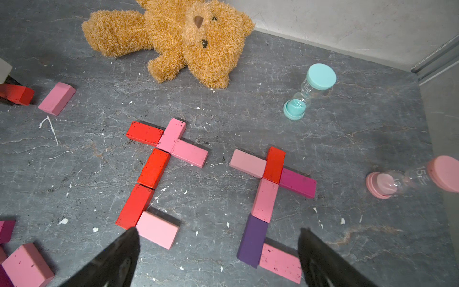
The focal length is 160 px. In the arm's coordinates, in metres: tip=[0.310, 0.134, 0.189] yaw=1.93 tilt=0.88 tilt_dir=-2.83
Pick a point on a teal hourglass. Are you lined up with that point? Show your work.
Teal hourglass: at (308, 92)
Going straight down, the gripper lands at: (214, 225)
Gap right in the picture ≈ 0.152 m
Gap up in the picture ≈ 0.194 m
Picture right, in the arm's axes = (cos(yaw), sin(yaw)) = (cos(1.93), sin(1.93)) = (-0.352, 0.936)
Picture up, in the arm's axes = (-sin(yaw), cos(yaw)) = (-0.936, -0.352)
Move = gap right × picture right + gap up × picture up = 0.152 × (-0.352, 0.936) + 0.194 × (-0.936, -0.352) = (-0.235, 0.074) m
Goal = tip + move = (0.310, 0.134) + (-0.235, 0.074) = (0.075, 0.208) m
Length of the move = √((-0.235)² + 0.074²) = 0.246 m
Lined up (within 0.02 m)? 0.246 ≥ 0.02, so no
